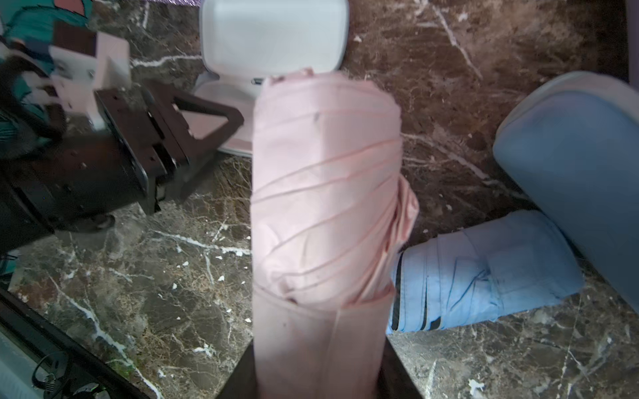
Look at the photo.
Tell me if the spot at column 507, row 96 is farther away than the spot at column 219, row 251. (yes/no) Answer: no
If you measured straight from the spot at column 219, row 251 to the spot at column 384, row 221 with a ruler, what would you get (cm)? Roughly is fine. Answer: Around 25 cm, point to point.
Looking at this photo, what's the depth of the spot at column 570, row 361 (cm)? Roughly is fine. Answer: The depth is 18 cm.
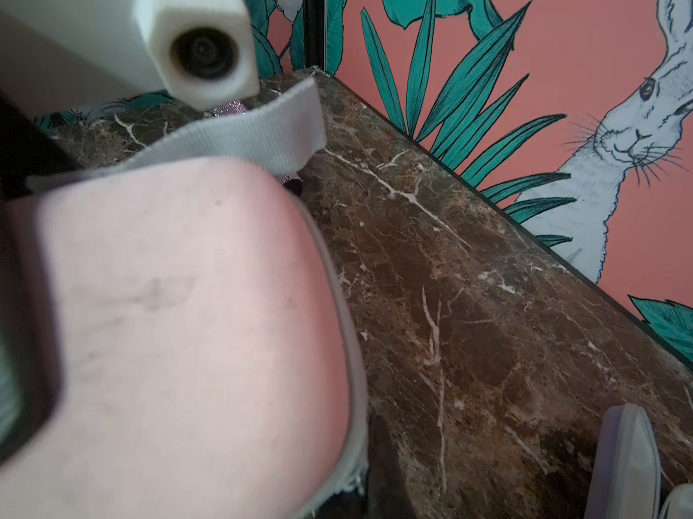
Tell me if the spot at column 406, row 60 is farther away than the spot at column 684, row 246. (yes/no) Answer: yes
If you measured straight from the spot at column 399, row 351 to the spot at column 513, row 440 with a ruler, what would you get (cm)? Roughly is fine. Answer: Around 12 cm, point to point.
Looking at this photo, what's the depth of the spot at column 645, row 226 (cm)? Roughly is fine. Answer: The depth is 31 cm.
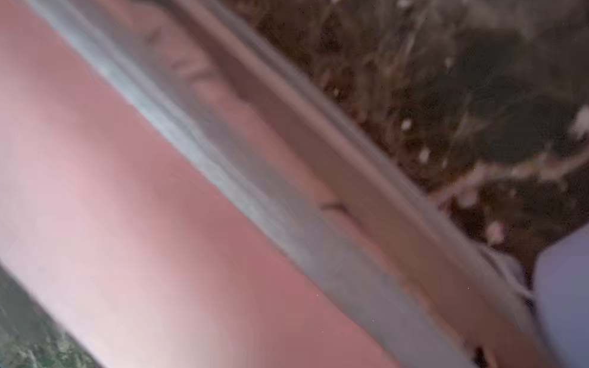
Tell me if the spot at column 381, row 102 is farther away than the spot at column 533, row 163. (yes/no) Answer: yes
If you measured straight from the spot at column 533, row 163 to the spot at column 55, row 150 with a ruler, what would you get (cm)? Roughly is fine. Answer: Around 8 cm, point to point.
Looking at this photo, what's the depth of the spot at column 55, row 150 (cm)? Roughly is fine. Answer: The depth is 8 cm.
